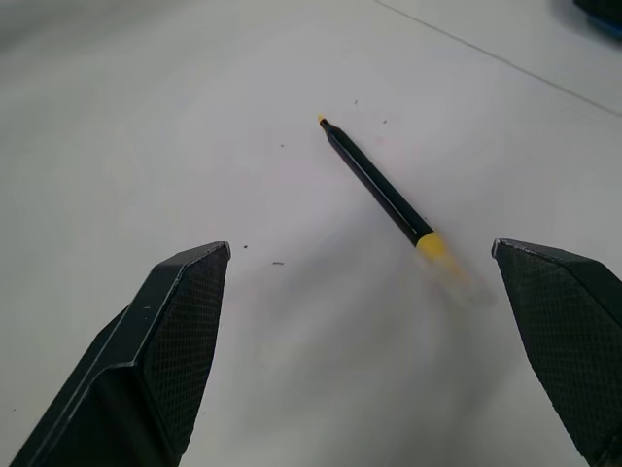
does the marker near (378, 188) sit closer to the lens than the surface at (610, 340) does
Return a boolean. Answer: false
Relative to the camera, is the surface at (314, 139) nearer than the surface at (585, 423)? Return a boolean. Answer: false
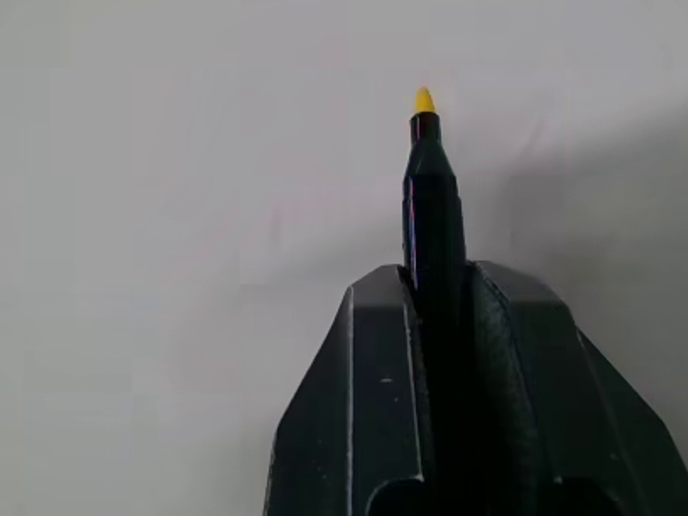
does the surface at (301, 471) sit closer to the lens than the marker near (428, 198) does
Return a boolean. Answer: true
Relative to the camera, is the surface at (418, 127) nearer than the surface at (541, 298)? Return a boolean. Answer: false
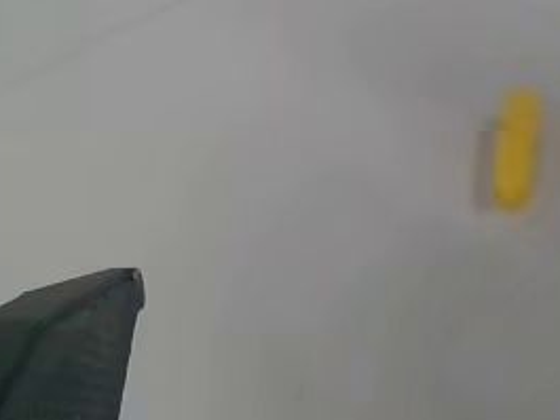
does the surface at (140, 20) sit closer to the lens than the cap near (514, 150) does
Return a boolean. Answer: false
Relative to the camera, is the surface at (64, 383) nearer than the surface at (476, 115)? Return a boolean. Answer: true
